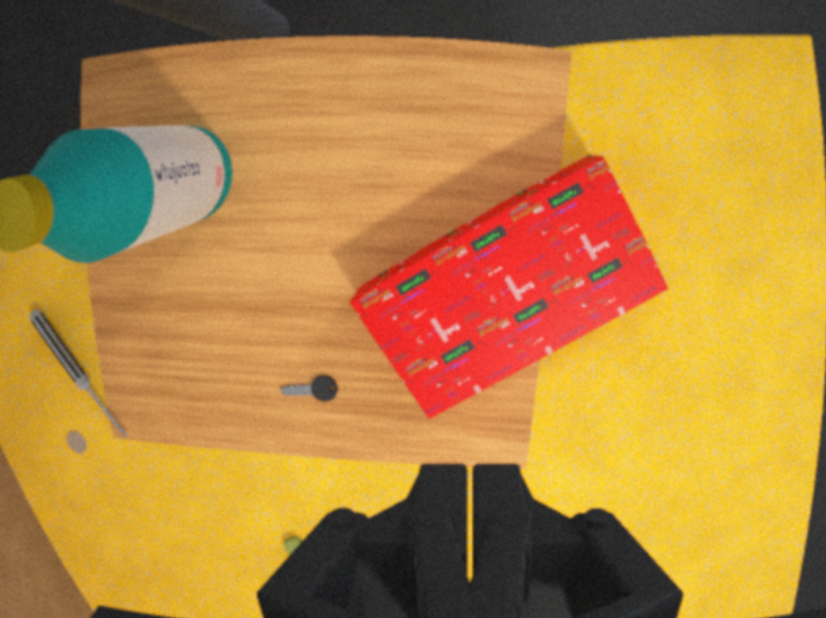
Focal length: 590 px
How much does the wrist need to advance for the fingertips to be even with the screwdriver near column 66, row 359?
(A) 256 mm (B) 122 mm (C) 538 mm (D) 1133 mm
(A) 256 mm

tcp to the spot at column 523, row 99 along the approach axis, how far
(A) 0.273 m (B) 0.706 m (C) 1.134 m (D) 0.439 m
(A) 0.273 m

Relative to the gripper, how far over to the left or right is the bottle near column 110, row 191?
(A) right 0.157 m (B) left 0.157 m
(B) left 0.157 m

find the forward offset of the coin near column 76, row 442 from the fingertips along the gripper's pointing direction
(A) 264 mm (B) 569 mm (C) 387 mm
(A) 264 mm

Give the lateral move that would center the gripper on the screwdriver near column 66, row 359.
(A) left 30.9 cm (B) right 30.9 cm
(A) left 30.9 cm

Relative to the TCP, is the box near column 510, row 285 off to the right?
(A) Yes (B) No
(A) Yes

